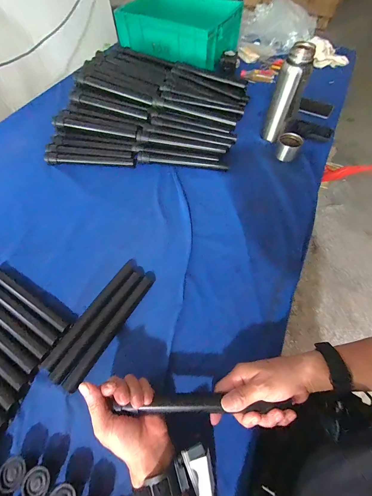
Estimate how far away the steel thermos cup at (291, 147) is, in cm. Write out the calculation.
Endpoints: (289, 132), (289, 162)
Physical size ≈ 8.3 cm
Size in pixels = 162 - 132 = 30 px
Focal length ≈ 220 px
Depth = focal length * physical size / size in pixels = 220 * 8.3 / 30 = 60.9 cm
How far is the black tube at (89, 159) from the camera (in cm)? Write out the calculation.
Endpoints: (44, 158), (134, 165)
Physical size ≈ 24.9 cm
Size in pixels = sqrt((134 - 44)^2 + (165 - 158)^2) = 90 px
Depth = focal length * physical size / size in pixels = 220 * 24.9 / 90 = 60.9 cm
